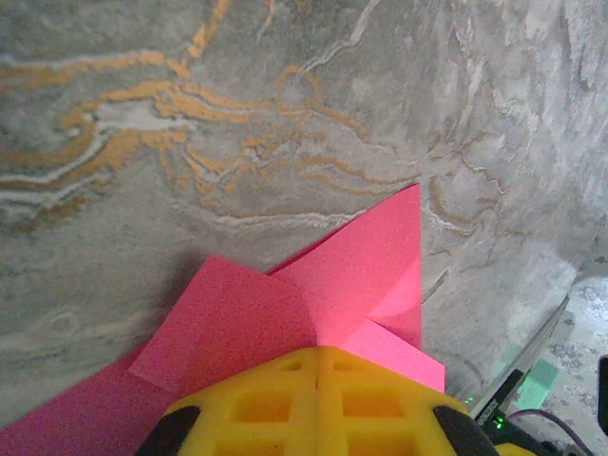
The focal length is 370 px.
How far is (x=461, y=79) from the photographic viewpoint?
0.090m

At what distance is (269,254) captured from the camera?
6.8 centimetres

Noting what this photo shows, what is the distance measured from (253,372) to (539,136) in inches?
5.70

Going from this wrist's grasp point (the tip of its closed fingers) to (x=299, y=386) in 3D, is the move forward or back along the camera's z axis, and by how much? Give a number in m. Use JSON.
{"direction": "back", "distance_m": 0.022}

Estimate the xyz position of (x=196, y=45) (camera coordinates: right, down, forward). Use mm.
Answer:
(-14, -22, 44)

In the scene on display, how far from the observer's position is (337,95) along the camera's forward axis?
6.4 cm

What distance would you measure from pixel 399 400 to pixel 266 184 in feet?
0.147

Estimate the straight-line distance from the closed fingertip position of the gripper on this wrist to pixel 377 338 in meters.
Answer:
0.021

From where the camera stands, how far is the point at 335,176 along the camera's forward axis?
7.2 centimetres

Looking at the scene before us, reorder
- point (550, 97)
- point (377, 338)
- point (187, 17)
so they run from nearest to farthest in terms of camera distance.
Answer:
point (187, 17) → point (377, 338) → point (550, 97)

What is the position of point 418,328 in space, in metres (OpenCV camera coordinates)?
(0.037, 0.034, 0.125)

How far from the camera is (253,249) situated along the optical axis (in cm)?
6.4

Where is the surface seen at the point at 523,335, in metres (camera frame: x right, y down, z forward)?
(0.219, 0.109, 0.376)

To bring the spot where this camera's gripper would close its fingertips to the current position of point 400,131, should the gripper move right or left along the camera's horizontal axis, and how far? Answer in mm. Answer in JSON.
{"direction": "right", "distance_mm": 19}

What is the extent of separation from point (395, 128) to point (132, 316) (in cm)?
6.1

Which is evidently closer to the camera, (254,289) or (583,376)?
(254,289)

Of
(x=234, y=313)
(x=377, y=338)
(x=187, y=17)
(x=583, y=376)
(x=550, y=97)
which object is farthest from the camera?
(x=583, y=376)

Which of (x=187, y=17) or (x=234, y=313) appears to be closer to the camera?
(x=187, y=17)

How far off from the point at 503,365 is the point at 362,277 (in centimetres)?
33.7

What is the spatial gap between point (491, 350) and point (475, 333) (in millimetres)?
76

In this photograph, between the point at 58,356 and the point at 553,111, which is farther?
the point at 553,111

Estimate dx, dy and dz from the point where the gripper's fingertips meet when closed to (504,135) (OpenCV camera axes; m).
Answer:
(0.064, -0.066, 0.031)

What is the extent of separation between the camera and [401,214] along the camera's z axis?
0.094 meters

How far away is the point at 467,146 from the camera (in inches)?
4.24

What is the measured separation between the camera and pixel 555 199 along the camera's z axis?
219 millimetres

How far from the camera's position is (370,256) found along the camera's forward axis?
0.295 ft
